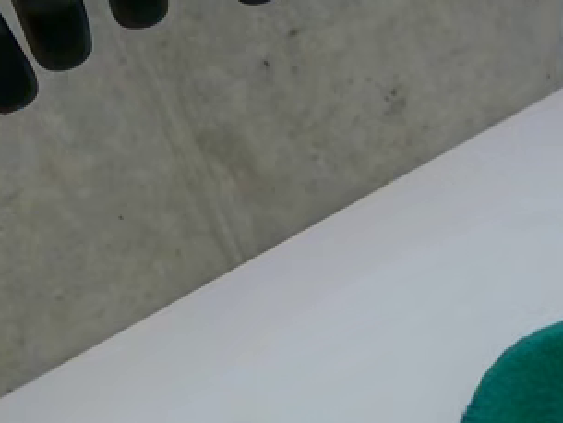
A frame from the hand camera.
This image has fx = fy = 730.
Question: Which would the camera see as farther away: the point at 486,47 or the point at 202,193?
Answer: the point at 486,47

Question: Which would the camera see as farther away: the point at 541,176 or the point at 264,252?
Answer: the point at 264,252

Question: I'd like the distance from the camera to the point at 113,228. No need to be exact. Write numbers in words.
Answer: sixty-three centimetres

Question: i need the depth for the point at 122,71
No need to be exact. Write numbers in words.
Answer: sixty-two centimetres

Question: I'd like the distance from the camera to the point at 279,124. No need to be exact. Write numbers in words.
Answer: sixty-eight centimetres

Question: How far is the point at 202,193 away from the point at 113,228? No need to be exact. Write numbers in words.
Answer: nine centimetres

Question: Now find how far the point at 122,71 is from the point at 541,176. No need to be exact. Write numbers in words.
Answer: thirty-five centimetres

